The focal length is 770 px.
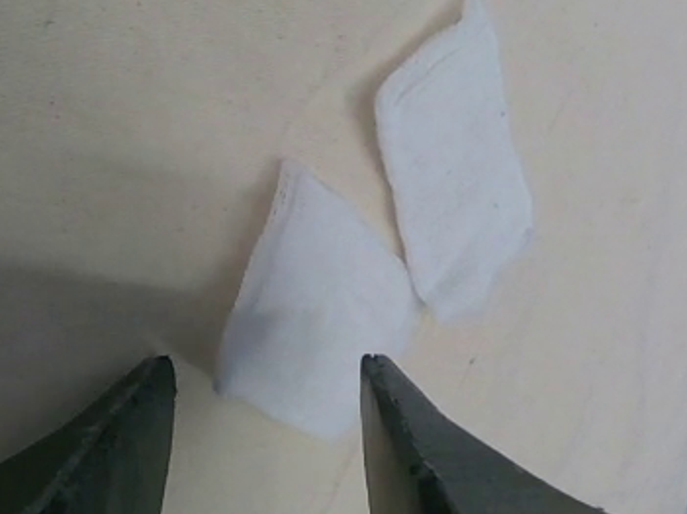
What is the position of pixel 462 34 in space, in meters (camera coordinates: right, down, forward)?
(0.028, -0.053, 0.180)

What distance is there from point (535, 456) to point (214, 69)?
0.674ft

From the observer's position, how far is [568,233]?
25.0 centimetres

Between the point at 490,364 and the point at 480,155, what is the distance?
0.07m

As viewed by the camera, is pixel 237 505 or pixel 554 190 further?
pixel 554 190

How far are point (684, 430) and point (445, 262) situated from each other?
0.914ft

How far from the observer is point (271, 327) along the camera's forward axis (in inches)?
6.39

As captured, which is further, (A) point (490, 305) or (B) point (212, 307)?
(A) point (490, 305)

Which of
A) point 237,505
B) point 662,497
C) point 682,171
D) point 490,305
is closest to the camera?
point 237,505

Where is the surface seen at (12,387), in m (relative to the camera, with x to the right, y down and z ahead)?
(-0.056, 0.022, 0.126)

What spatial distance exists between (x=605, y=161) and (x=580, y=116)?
2.8 cm

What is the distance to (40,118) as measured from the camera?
0.377 feet

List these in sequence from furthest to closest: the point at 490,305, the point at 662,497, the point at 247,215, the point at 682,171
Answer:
the point at 662,497
the point at 682,171
the point at 490,305
the point at 247,215

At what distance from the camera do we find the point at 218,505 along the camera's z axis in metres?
0.17

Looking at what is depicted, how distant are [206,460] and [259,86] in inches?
3.14

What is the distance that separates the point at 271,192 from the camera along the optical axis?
0.506 feet

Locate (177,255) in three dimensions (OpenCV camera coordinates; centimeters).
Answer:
(-3.1, 0.0, 14.2)

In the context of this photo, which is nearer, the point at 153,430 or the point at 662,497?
the point at 153,430

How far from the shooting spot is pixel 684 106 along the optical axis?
0.932 ft

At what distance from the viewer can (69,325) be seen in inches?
5.11

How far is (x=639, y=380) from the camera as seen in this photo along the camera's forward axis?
338 millimetres

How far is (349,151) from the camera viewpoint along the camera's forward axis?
0.543 ft
